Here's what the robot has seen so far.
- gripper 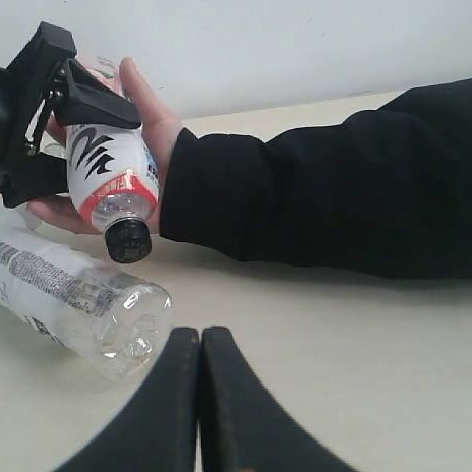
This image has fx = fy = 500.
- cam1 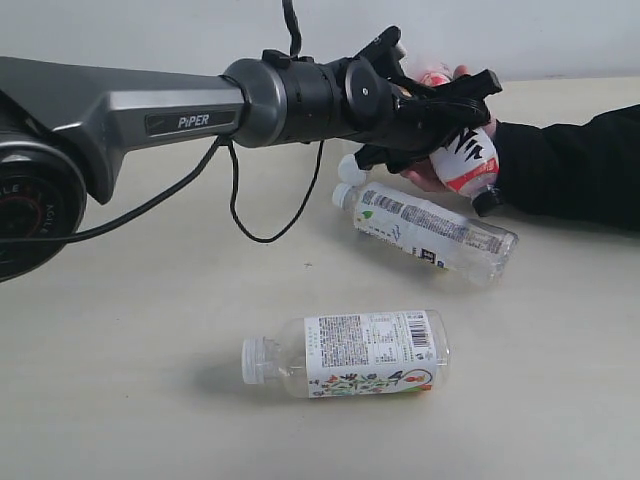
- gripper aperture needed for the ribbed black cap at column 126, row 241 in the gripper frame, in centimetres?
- 2.5cm.
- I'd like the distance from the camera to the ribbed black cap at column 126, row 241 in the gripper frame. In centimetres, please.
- 27.9cm.
